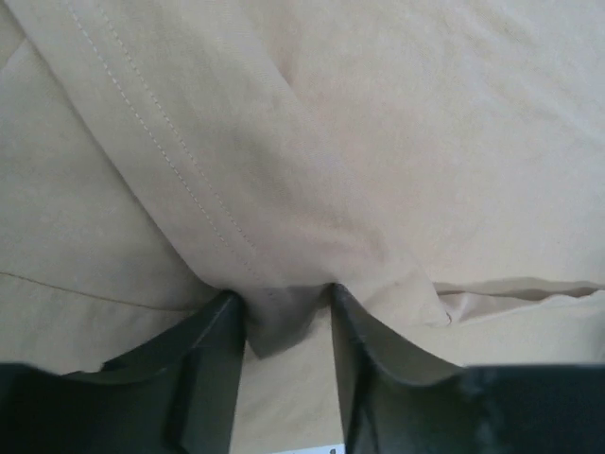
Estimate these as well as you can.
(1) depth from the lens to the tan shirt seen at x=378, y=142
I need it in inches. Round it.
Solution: 7
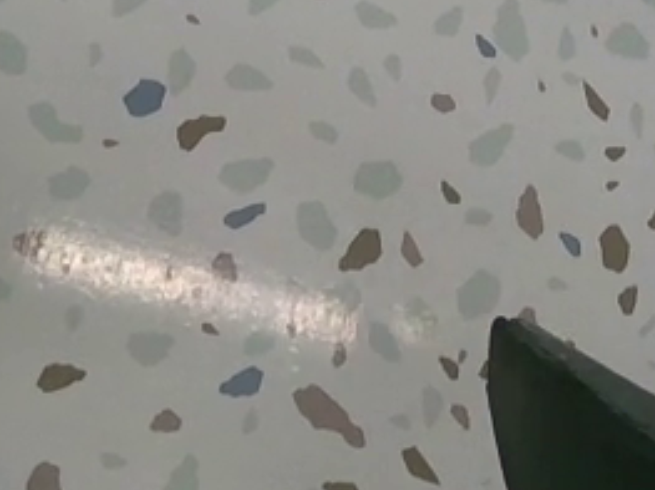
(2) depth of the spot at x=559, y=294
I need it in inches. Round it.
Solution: 15
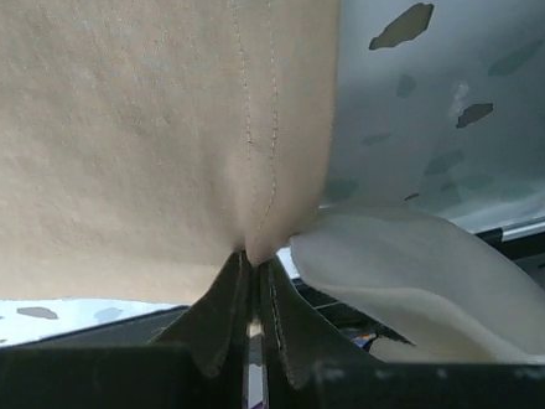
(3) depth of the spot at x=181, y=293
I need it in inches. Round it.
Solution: 7
